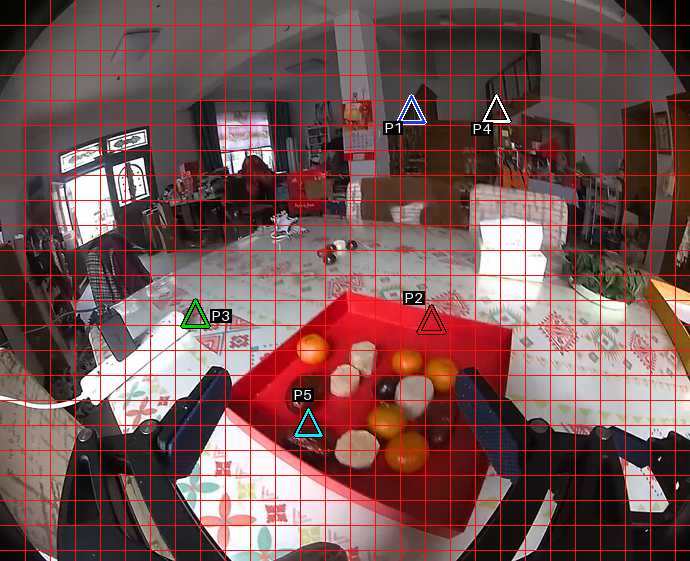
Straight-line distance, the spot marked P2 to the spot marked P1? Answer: About 422.9 centimetres, straight-line.
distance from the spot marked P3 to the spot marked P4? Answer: Somewhere around 520.3 centimetres.
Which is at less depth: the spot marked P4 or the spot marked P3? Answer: Pretty sure it's the spot marked P3.
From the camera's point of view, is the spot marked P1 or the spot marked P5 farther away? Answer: The spot marked P1, I'd say.
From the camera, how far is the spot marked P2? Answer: Close to 32.2 centimetres.
